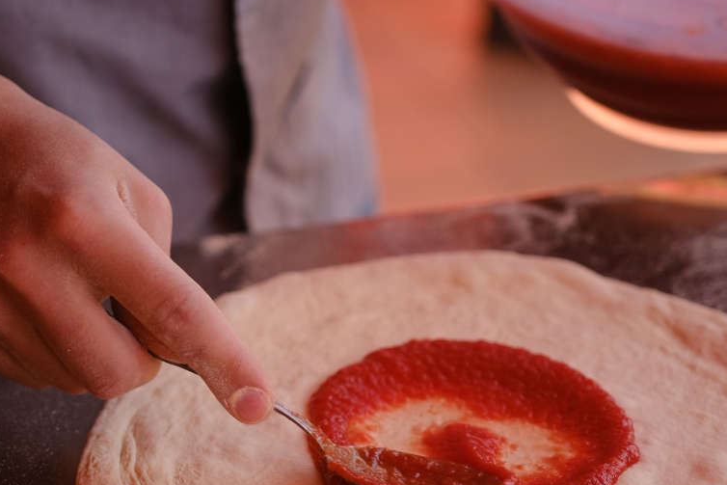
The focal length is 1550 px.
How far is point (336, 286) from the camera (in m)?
0.71
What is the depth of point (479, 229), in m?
0.78
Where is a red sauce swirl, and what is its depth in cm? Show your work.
Location: (481, 435)
Edge pixels: (308, 414), (638, 450)
Span in pixels = √((638 − 308)² + (450 − 414)²) = 332 px
True span ≈ 13.3 cm
Depth = focal length × true span ÷ span in pixels = 1550 × 13.3 ÷ 332 = 62.1 cm
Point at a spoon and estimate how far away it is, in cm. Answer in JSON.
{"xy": [391, 465], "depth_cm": 58.6}
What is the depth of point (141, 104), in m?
0.75
